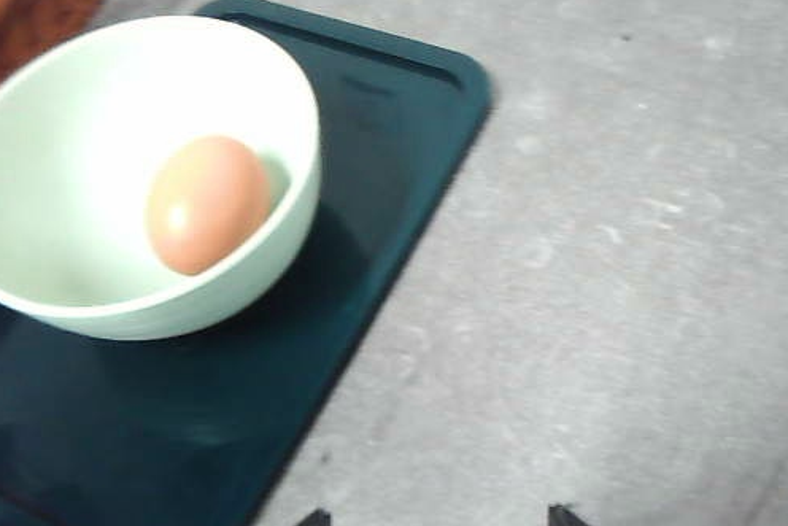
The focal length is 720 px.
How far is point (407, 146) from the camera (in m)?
0.316
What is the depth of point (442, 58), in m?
0.331
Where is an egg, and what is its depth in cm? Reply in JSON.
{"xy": [208, 201], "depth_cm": 25.9}
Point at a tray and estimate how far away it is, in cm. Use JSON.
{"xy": [121, 460], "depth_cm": 26.4}
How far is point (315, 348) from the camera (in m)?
0.276
